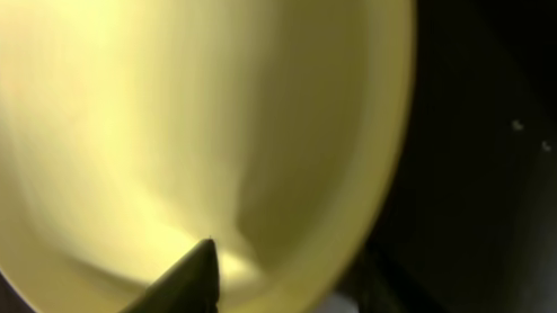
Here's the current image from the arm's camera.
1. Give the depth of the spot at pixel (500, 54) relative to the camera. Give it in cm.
Around 8 cm
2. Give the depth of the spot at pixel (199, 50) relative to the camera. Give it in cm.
Around 11 cm
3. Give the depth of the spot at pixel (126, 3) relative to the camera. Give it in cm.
Around 12 cm
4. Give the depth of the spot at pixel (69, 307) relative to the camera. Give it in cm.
Around 13 cm
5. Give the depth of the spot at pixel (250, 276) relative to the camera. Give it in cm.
Around 11 cm
